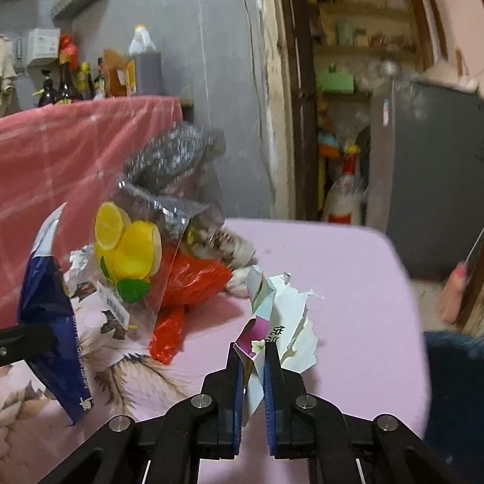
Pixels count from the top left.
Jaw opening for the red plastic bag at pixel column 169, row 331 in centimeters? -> 2.3 centimetres, roughly.
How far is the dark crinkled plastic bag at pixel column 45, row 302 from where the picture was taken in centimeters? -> I'd say 12.0 centimetres.
